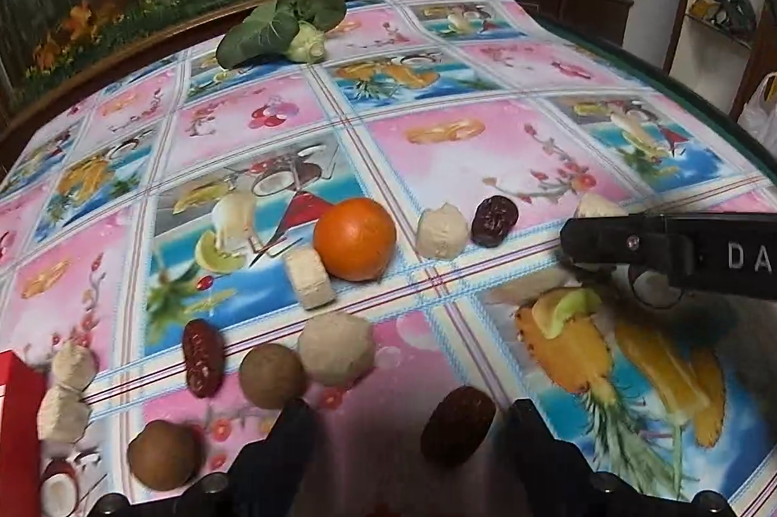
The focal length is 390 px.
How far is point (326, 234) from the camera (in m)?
0.14
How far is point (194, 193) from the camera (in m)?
0.20
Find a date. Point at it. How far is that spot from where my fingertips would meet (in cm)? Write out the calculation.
Where the fingertips would meet: pixel (410, 406), depth ≈ 13.1 cm
Date: pixel (457, 425), depth ≈ 10.9 cm
Ahead = object depth - fingertip depth = 10.9 - 13.1 = -2.2 cm
Right of the fingertips ≈ 1.4 cm
Down from the fingertips ≈ 0.0 cm
Straight-line distance = √(ahead² + right² + down²) = √((-2.2)² + 1.4² + 0.0²) = 2.6 cm
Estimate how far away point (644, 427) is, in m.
0.12
